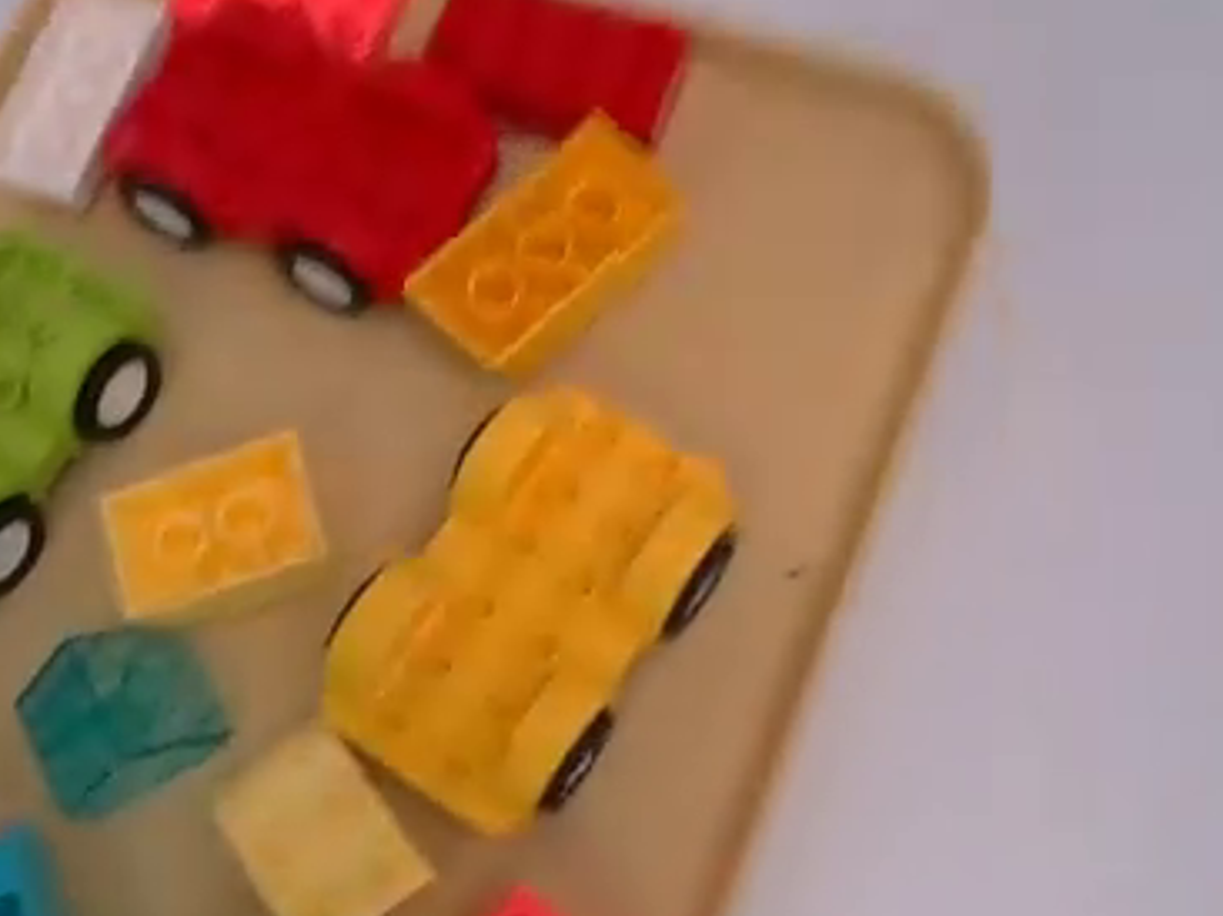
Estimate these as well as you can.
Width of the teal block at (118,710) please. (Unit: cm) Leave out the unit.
4.2
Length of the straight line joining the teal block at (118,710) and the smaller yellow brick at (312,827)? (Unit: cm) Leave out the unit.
5.1
